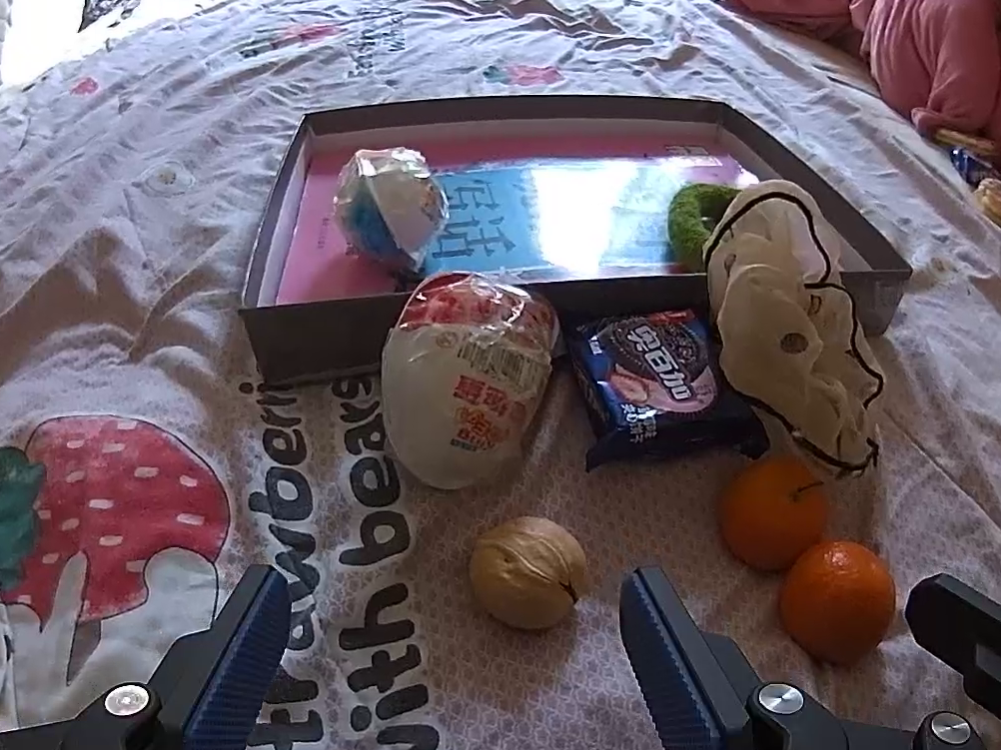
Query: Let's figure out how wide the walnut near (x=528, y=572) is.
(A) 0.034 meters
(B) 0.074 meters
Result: (A)
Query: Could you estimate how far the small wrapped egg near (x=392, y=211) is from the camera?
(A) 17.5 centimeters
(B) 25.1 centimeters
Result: (B)
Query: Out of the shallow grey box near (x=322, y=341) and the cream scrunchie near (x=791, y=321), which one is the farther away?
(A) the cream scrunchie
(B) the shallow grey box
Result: (B)
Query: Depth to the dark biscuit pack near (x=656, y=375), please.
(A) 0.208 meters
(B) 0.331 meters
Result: (A)
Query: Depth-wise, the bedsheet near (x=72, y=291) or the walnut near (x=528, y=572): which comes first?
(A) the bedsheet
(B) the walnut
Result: (B)
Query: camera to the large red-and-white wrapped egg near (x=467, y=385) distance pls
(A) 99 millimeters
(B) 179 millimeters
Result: (B)
